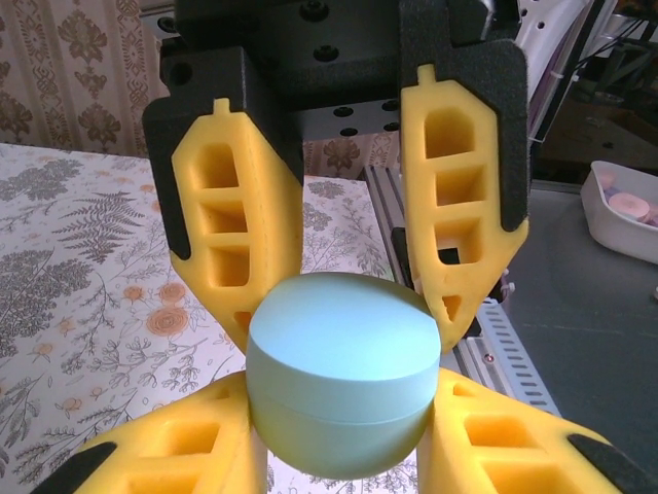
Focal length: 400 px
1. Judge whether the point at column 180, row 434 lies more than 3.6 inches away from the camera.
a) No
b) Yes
a
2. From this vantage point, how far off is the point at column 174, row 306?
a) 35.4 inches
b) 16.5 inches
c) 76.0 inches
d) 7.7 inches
b
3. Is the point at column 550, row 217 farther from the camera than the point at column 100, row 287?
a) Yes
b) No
a
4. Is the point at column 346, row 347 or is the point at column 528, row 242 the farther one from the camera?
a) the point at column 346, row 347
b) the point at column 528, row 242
b
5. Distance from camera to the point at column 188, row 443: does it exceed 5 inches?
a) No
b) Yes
a
